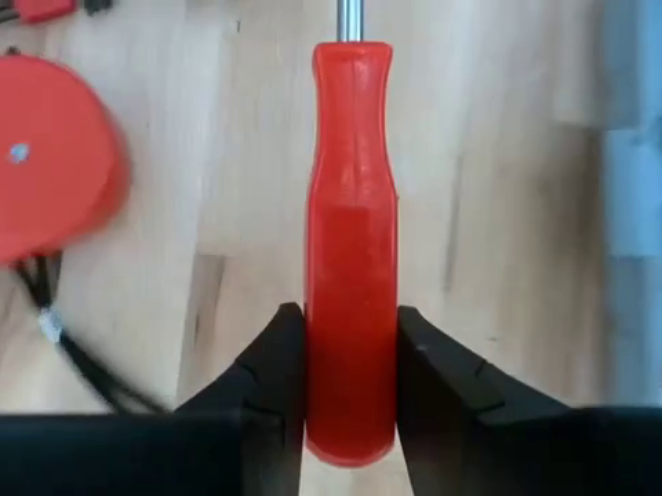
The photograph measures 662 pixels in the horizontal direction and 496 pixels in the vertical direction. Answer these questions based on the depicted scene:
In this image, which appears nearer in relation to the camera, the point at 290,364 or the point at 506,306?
the point at 290,364

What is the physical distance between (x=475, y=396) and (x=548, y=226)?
0.139m

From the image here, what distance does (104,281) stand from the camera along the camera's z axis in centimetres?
15.3

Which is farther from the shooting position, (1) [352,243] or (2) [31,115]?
(2) [31,115]

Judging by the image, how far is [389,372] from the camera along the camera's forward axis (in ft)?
0.295

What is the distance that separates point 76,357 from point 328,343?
0.107 meters

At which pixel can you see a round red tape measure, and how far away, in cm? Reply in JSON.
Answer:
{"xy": [8, 152], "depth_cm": 13.1}

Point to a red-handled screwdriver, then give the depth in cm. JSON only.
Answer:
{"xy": [350, 248], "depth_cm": 8.8}

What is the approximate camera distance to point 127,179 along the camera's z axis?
0.154 meters

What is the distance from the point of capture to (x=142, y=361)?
15.4cm

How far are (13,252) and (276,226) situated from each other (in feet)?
0.277

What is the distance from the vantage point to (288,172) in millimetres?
166

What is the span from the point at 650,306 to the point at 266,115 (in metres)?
0.152

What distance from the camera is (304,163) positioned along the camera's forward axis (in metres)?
0.167

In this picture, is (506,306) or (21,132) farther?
(506,306)

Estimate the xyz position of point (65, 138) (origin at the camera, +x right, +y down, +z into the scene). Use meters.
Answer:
(-0.082, -0.034, 0.134)

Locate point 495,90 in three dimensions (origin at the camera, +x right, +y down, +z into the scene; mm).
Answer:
(66, -63, 182)

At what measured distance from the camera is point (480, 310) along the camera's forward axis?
0.579 ft

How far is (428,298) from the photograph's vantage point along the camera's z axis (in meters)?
0.173
